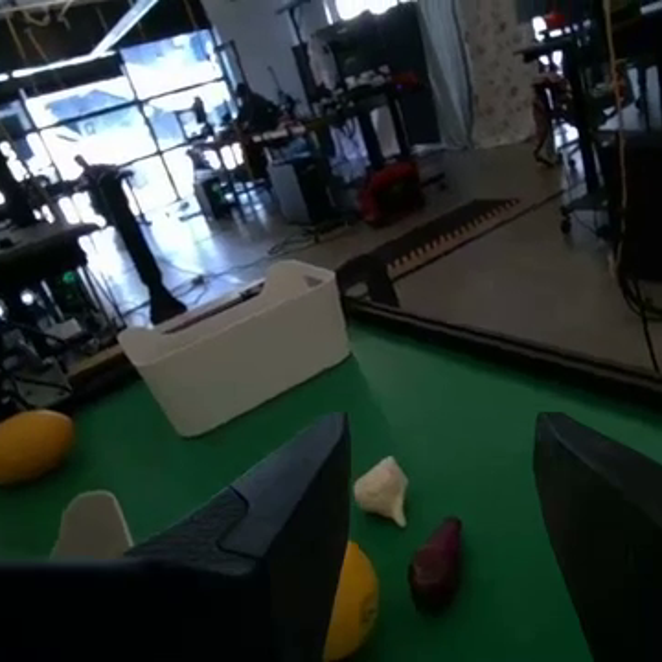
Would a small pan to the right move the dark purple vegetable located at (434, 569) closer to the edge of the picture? no
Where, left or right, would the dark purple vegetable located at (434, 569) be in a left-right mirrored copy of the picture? left
